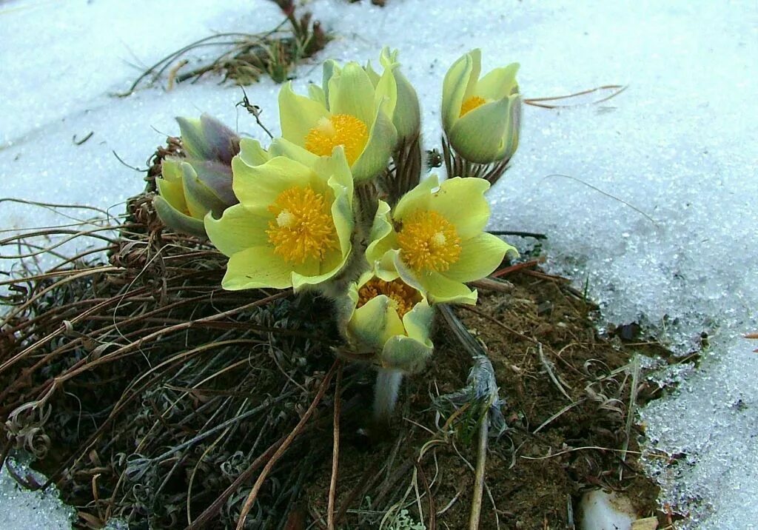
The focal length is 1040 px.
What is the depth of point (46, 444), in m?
0.407
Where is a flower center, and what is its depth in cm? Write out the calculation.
Location: (302, 225)
Edges: (292, 187), (309, 257)
Size in the image = sqrt((309 - 292)**2 + (257 - 187)**2) = 72 px
True size ~ 2.4 cm
Depth = focal length * true size / size in the image = 1040 * 2.4 / 72 = 34.7 cm
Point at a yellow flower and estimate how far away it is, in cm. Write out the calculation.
Location: (437, 239)
Edges: (366, 252), (511, 246)
Size in the image = sqrt((511 - 366)**2 + (252 - 246)**2) = 145 px
True size ~ 4.8 cm
Depth = focal length * true size / size in the image = 1040 * 4.8 / 145 = 34.4 cm
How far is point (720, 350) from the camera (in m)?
0.409
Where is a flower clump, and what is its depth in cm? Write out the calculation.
Location: (354, 200)
Edges: (158, 212), (488, 188)
Size in the image = sqrt((488 - 158)**2 + (212 - 188)**2) = 331 px
True size ~ 11.0 cm
Depth = focal length * true size / size in the image = 1040 * 11.0 / 331 = 34.6 cm
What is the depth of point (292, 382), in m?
0.393
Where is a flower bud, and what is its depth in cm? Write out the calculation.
Location: (200, 175)
Edges: (172, 228), (226, 126)
Size in the image = sqrt((226 - 172)**2 + (228 - 126)**2) = 115 px
True size ~ 4.0 cm
Depth = focal length * true size / size in the image = 1040 * 4.0 / 115 = 36.2 cm
